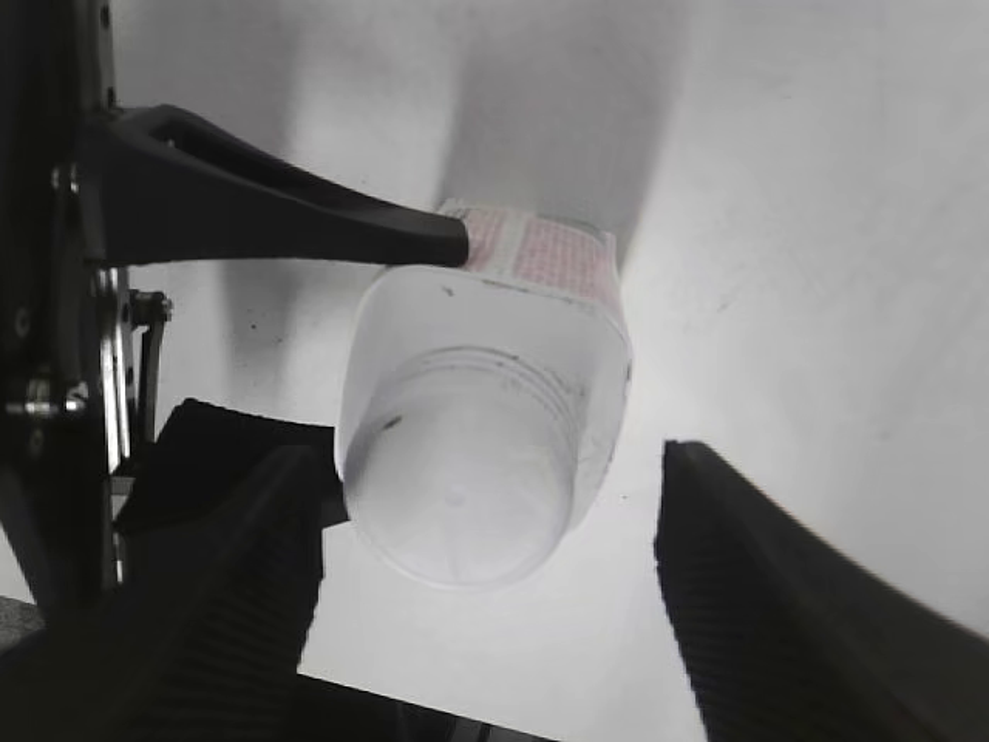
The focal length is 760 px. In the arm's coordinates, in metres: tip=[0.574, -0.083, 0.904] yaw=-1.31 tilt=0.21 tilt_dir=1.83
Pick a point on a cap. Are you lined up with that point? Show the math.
Cap: at (465, 492)
Where the gripper would land: (495, 485)
Gap right in the picture ~ -0.005 m
Gap up in the picture ~ -0.002 m
Picture right, in the arm's axes = (cos(yaw), sin(yaw)) = (cos(-1.31), sin(-1.31)) = (0.258, -0.966)
Picture up, in the arm's axes = (-sin(yaw), cos(yaw)) = (0.966, 0.258)
Move = gap right * picture right + gap up * picture up = -0.005 * (0.258, -0.966) + (-0.002) * (0.966, 0.258) = (-0.003, 0.004) m
Target = tip + move = (0.574, -0.083) + (-0.003, 0.004) = (0.571, -0.079) m
Distance to move = sqrt((-0.003)**2 + 0.004**2) = 0.005 m
Lined up (within 0.02 m)? 0.005 < 0.02, so yes
